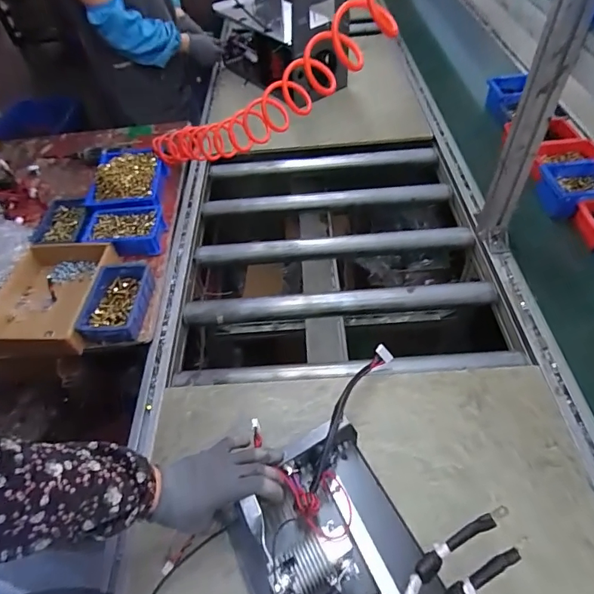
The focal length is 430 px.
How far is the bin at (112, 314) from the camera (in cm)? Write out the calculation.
Edges: (115, 265), (115, 345)
Real size ~ 14.4 cm
Size in the image = 345 - 265 = 80 px
Distance from the camera = focal length * real size / size in the image = 430 * 14.4 / 80 = 77.4 cm
